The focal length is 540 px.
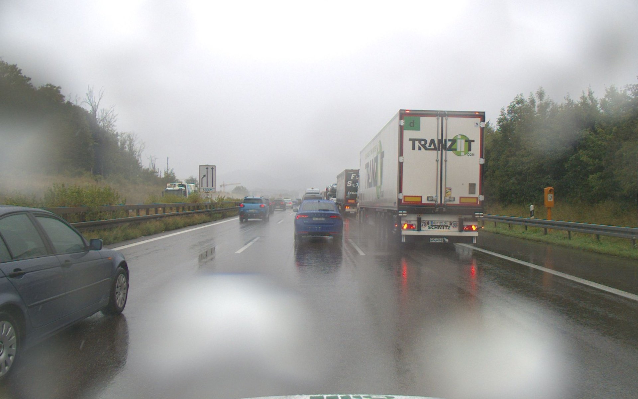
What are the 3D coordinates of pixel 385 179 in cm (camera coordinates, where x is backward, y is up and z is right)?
(-1604, 47, 182)

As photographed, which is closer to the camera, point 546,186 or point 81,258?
point 81,258

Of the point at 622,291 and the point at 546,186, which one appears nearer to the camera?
the point at 622,291

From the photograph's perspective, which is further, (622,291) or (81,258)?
(622,291)

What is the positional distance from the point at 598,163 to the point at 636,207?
3358 millimetres

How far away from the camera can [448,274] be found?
131ft

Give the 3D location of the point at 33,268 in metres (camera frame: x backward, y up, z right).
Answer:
(-4.71, -0.60, -2.55)

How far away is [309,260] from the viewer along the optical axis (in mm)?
18451

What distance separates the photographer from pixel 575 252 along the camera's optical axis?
718 inches

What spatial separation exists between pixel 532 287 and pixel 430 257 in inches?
977

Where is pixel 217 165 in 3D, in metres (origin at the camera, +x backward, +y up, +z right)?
(-41.66, 2.31, -8.30)

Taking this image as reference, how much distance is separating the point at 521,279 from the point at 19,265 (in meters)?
13.8

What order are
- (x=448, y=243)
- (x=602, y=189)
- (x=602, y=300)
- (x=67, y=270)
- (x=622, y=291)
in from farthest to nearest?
1. (x=448, y=243)
2. (x=602, y=189)
3. (x=622, y=291)
4. (x=602, y=300)
5. (x=67, y=270)

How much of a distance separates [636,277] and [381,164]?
799 centimetres

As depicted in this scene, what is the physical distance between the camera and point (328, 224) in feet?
60.7

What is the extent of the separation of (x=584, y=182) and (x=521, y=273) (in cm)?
1413

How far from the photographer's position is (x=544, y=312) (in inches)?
288

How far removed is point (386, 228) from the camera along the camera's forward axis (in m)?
16.0

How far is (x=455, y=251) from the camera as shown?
3961 centimetres

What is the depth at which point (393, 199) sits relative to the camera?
52.5 feet

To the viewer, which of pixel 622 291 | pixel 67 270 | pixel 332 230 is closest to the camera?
pixel 67 270

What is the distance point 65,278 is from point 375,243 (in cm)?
1137

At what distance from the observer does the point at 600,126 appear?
2796 cm
